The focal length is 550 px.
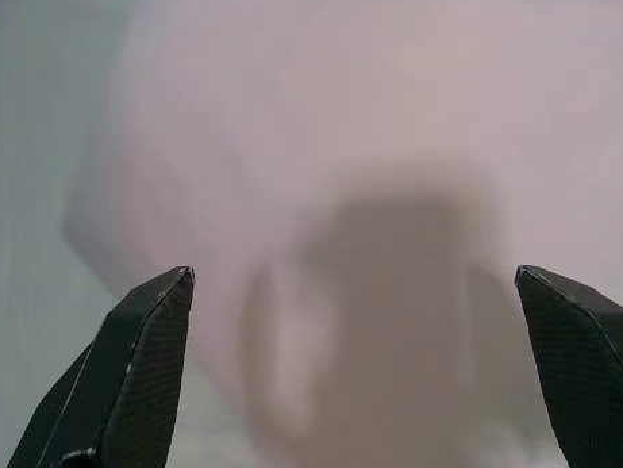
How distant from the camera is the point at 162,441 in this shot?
8.7 cm

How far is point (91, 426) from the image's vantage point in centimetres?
6.9

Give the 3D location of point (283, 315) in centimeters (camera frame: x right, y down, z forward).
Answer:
(-1.0, 2.8, 19.1)

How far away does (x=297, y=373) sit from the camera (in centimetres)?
18.5

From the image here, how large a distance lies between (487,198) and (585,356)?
0.071 metres

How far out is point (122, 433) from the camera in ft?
0.240

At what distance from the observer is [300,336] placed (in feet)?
0.608

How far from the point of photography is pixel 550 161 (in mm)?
147

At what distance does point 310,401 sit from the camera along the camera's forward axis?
180 millimetres

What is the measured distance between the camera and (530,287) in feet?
0.356

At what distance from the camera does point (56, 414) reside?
0.236ft

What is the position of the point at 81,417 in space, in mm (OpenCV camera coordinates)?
(-29, 23, 71)

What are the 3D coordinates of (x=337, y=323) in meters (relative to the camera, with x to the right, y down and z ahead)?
(0.008, 0.028, 0.175)
